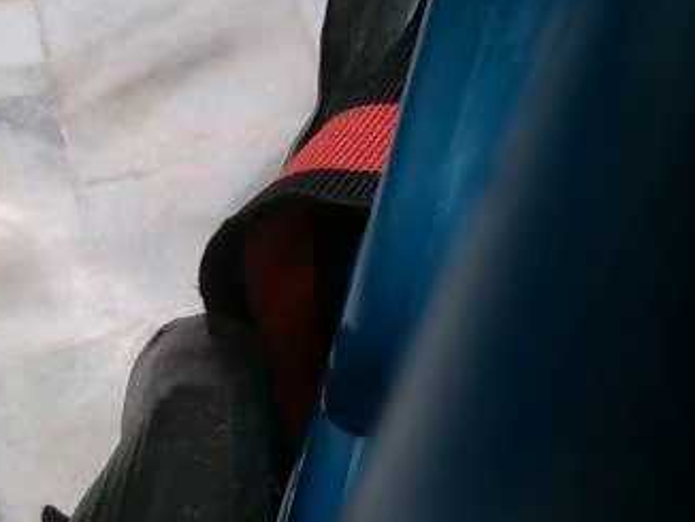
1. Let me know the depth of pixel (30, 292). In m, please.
In this image, the depth of pixel (30, 292) is roughly 0.903 m.
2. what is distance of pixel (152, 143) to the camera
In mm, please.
Relative to the camera, pixel (152, 143) sits at a depth of 1004 mm.
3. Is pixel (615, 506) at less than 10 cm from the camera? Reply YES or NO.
YES
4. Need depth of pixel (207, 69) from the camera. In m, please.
The camera is separated from pixel (207, 69) by 1.062 m.
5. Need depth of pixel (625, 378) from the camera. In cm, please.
The z-distance from the camera to pixel (625, 378) is 6.9 cm.
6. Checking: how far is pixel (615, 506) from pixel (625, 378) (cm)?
In the real scene, pixel (615, 506) and pixel (625, 378) are separated by 1.0 cm, point to point.
